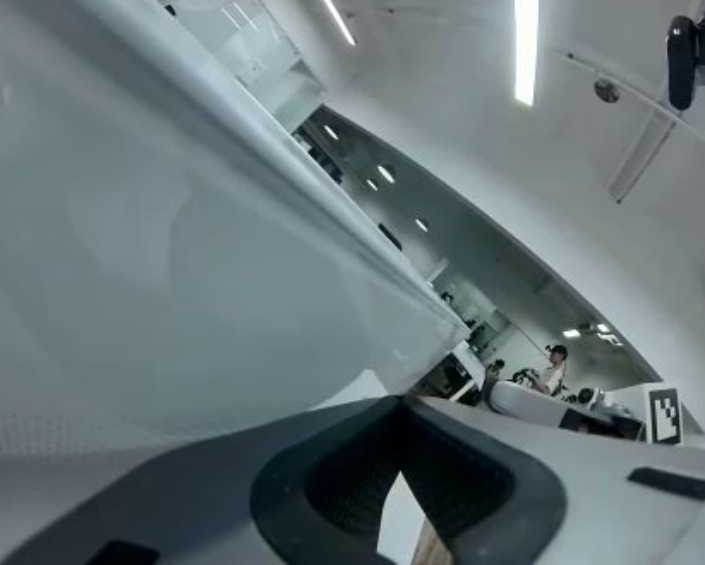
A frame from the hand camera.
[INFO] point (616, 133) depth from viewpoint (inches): 62.1
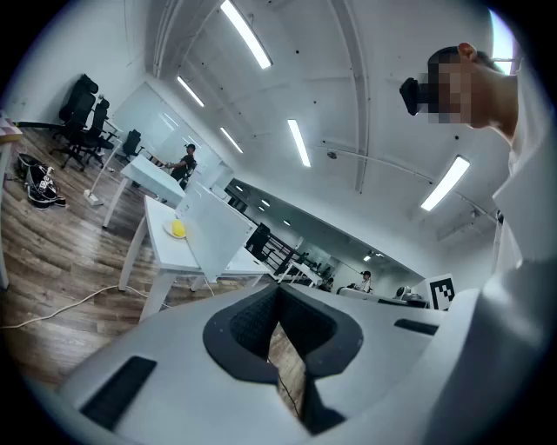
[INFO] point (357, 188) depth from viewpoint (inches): 132.2
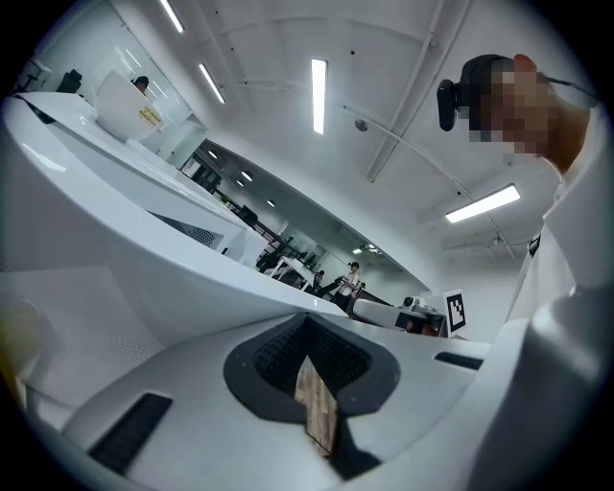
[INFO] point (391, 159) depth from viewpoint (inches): 95.3
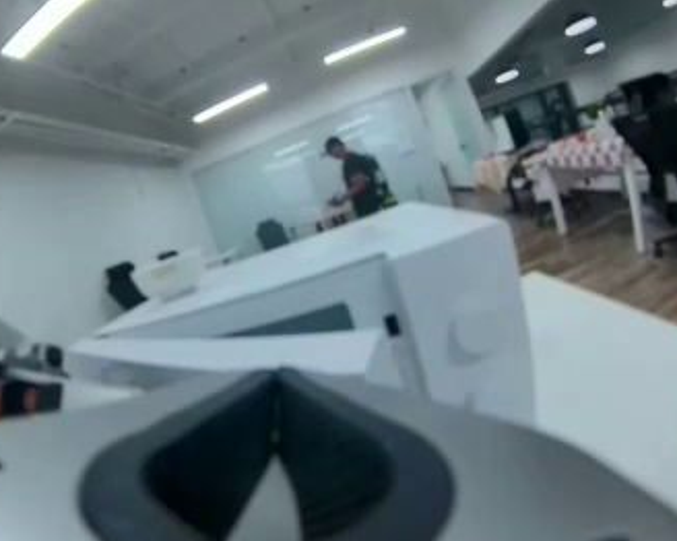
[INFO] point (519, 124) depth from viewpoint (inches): 121.8
